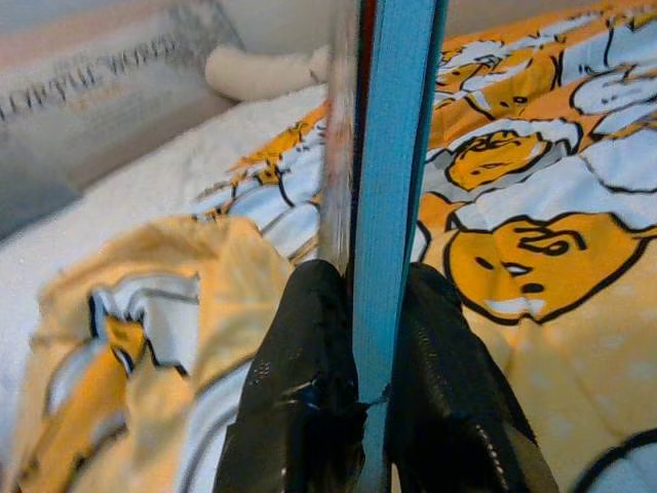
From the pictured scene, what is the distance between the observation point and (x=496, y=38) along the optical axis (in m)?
0.927

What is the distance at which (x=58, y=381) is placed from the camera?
35.9 centimetres

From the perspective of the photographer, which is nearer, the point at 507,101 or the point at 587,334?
the point at 587,334

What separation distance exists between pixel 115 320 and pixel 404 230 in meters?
0.362

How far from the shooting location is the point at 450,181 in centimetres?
46.0

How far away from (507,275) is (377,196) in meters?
0.269

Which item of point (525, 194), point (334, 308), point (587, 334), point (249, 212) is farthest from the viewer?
point (249, 212)

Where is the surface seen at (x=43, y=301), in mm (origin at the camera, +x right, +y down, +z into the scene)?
(-335, 68, 487)

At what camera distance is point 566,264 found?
28.7cm

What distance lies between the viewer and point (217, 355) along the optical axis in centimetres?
31.0

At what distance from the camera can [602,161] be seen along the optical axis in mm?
372

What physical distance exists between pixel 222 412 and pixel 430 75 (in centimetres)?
26.4

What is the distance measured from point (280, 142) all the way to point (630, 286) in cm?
72.3

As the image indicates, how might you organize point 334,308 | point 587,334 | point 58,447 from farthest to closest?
1. point 58,447
2. point 587,334
3. point 334,308

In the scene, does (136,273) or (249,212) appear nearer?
(136,273)

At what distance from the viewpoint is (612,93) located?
19.25 inches

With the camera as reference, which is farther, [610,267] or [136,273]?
[136,273]

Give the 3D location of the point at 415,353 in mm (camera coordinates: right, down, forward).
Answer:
(14, 17, 65)

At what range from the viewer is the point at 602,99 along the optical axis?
48.9 cm

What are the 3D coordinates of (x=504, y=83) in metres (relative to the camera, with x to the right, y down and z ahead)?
(0.253, -0.228, 0.590)

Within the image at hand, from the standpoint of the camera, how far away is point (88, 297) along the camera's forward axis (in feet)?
1.297

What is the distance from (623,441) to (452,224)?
0.720 feet

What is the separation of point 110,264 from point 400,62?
1.607 ft
